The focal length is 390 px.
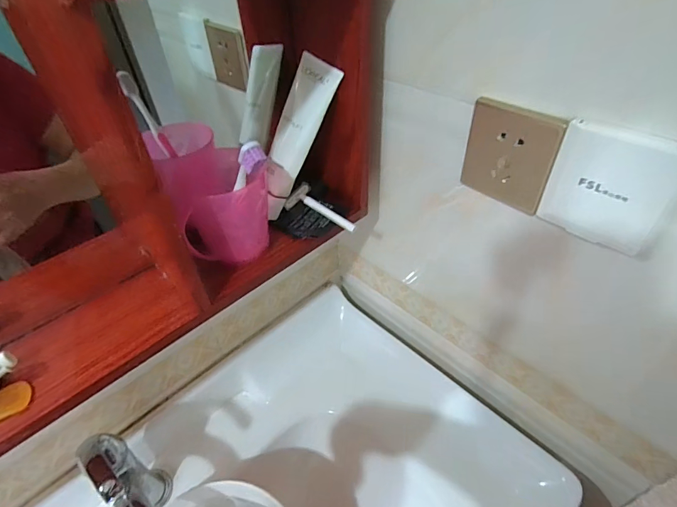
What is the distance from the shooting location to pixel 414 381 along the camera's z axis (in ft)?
2.166

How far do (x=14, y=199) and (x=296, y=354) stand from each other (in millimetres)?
481

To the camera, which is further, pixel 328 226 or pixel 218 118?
pixel 218 118

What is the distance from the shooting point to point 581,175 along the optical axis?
0.324 metres

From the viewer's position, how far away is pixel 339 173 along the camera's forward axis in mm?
491

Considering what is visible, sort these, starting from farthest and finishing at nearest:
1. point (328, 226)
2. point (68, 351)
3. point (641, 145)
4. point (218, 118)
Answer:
point (218, 118), point (328, 226), point (68, 351), point (641, 145)

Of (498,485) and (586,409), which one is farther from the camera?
(498,485)

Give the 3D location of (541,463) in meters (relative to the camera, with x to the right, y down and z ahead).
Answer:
(0.269, 0.278, 0.519)

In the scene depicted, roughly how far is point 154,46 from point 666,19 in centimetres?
86.7

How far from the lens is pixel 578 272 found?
379 millimetres

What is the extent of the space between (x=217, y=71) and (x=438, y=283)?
1.691ft

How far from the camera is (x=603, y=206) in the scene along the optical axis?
32.3 cm

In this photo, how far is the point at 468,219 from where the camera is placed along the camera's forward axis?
455 millimetres

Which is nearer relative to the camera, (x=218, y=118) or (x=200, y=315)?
(x=200, y=315)

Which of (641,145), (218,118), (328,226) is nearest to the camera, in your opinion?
(641,145)

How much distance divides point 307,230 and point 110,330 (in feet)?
0.744

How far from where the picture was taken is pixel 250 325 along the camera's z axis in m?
0.630

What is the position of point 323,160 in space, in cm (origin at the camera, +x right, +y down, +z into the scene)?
(-2.0, -11.9, 50.3)

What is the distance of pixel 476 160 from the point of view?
39.5cm

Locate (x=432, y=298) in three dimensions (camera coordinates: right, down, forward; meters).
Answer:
(0.139, 0.067, 0.582)

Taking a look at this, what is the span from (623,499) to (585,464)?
0.182 feet

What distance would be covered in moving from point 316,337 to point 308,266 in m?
0.127

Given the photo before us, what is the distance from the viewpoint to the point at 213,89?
733 mm
